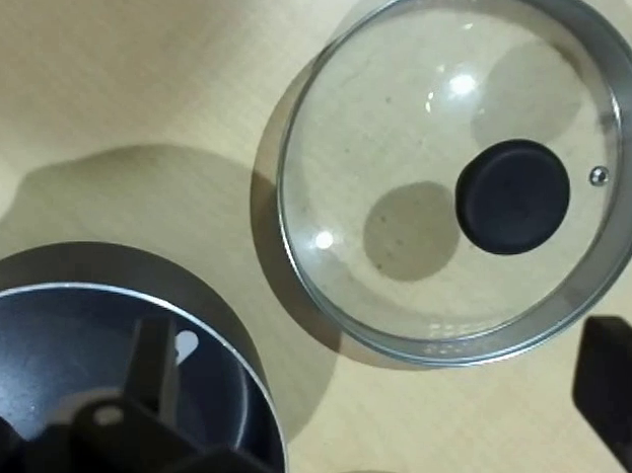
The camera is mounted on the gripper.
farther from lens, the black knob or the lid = The lid
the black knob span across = 2.1 in
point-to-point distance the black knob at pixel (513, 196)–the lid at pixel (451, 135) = 3.2 in
